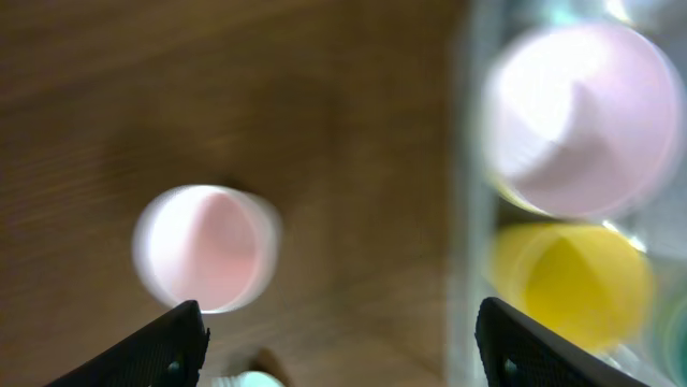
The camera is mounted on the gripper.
Is the spot at pixel (127, 277) more distant from the camera than 10 cm? Write 1 for yes and 0 for no. 1
the depth at the spot at pixel (234, 143)? It's 28 cm away.
is the spot at pixel (446, 87) closer than 20 cm to the camera
Write 1 for yes and 0 for no. 0
